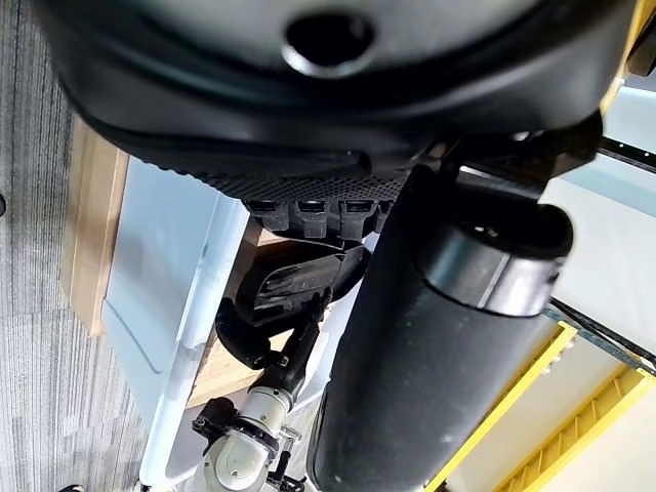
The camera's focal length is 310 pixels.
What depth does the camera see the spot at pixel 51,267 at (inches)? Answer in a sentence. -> Looking through the camera, the spot at pixel 51,267 is about 22.8 inches away.
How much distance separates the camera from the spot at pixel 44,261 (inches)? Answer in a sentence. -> Seen from the camera, the spot at pixel 44,261 lies at a depth of 22.2 inches.
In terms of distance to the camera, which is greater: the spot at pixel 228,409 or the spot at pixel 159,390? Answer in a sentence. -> In this photo, of the spot at pixel 228,409 and the spot at pixel 159,390, the more distant one is the spot at pixel 159,390.
